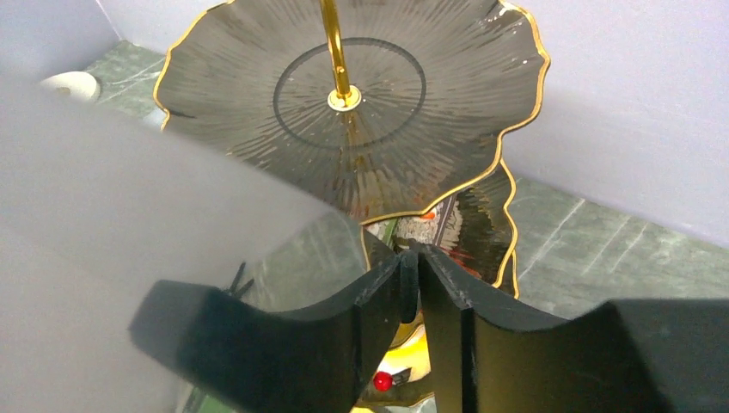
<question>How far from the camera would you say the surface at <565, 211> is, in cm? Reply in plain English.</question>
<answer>Along the camera's viewing axis, the surface at <565, 211> is 39.8 cm out.</answer>
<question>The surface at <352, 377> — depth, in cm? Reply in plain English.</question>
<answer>From where the picture was taken, the surface at <352, 377> is about 8.1 cm away.</answer>
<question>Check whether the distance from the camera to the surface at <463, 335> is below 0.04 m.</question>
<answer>no</answer>
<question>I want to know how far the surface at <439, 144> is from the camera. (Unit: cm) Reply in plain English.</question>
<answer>The camera is separated from the surface at <439, 144> by 15.3 cm.</answer>
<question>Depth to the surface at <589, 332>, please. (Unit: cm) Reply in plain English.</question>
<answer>The surface at <589, 332> is at a depth of 3.9 cm.</answer>
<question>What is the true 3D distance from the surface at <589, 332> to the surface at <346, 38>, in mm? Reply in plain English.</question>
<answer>Taking depth into account, the surface at <589, 332> and the surface at <346, 38> are 197 mm apart.</answer>
